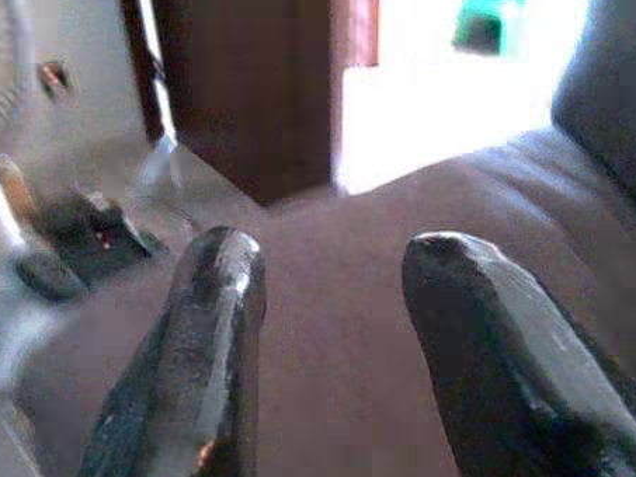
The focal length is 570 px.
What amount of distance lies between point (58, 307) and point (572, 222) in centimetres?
58.1

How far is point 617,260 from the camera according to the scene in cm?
52.6

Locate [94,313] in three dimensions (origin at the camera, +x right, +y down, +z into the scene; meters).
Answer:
(-0.159, 0.053, 0.388)

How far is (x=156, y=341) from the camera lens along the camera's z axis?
0.066 meters

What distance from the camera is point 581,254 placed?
0.510m

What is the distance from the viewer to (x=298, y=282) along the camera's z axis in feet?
1.315

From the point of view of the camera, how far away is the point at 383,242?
0.452m

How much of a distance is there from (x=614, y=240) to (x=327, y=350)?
1.065 ft

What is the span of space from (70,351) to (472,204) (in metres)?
0.355

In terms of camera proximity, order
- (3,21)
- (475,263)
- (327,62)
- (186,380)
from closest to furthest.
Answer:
(186,380), (475,263), (3,21), (327,62)

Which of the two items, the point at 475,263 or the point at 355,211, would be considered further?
the point at 355,211

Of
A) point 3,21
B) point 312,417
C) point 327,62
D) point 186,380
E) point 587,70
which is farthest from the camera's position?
point 327,62

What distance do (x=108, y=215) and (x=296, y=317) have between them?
0.552 m

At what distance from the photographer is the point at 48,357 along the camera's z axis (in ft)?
1.227

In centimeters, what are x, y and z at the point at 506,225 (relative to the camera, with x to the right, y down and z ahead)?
(16.2, -1.1, 49.9)

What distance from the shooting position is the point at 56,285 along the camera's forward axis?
657 mm

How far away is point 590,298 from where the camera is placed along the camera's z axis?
1.609 feet

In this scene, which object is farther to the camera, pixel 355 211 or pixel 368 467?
pixel 355 211

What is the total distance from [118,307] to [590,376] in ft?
1.200

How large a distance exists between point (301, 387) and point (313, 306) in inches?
2.42

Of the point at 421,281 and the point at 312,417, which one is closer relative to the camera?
the point at 421,281

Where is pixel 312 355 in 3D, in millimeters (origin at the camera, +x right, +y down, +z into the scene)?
(-5, 76, 361)

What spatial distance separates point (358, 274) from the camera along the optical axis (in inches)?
16.49
